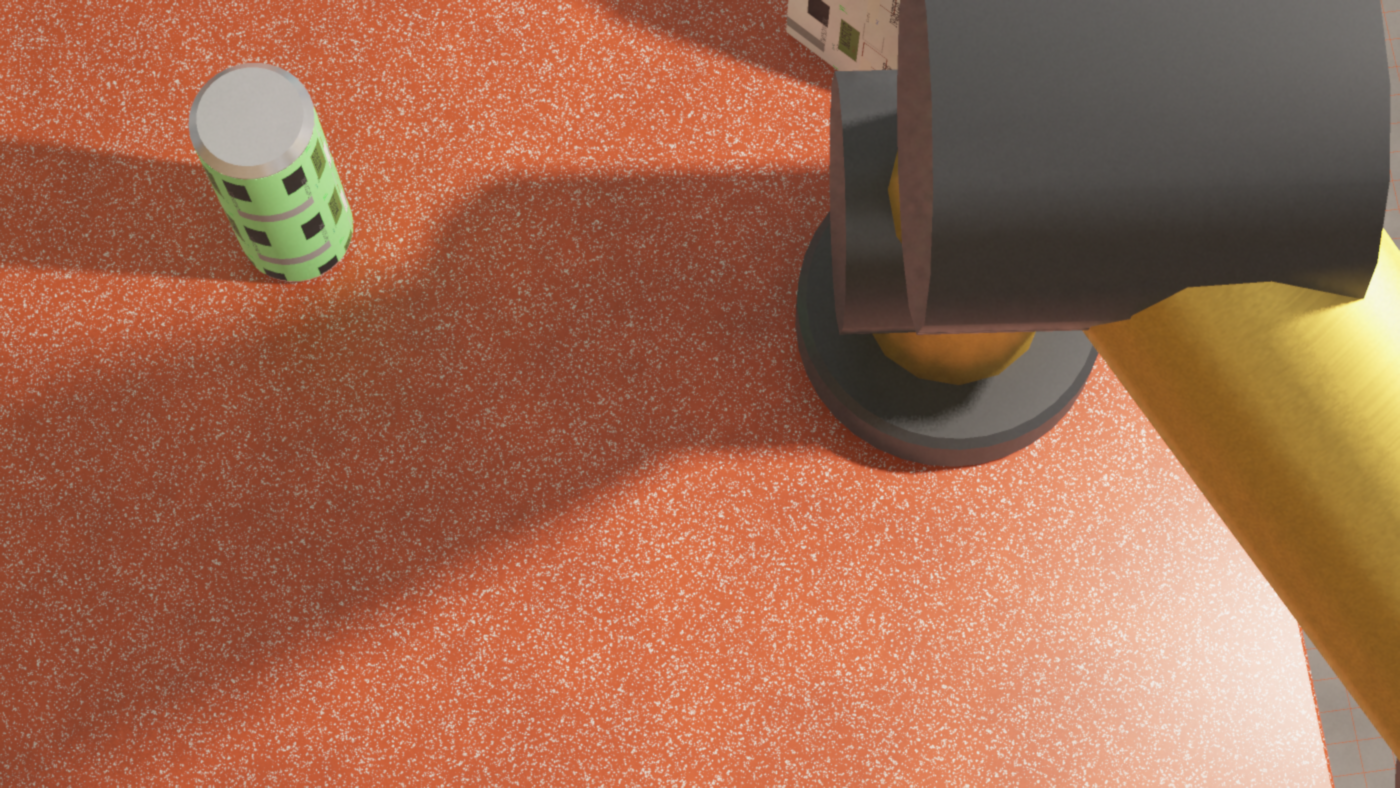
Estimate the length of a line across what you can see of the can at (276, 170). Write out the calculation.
Physical size ≈ 5.1 cm
Endpoints: (216, 192), (329, 151)
Size in pixels = √((329 − 216)² + (192 − 151)²) = 120 px
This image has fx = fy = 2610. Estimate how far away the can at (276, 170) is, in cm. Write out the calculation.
Depth = focal length × physical size ÷ size in pixels = 2610 × 5.1 ÷ 120 = 110.9 cm
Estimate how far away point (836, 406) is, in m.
1.174
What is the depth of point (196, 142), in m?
1.093
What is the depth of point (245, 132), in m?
1.092
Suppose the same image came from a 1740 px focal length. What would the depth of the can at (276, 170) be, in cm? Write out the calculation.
Depth = focal length × physical size ÷ size in pixels = 1740 × 5.1 ÷ 120 = 74.0 cm
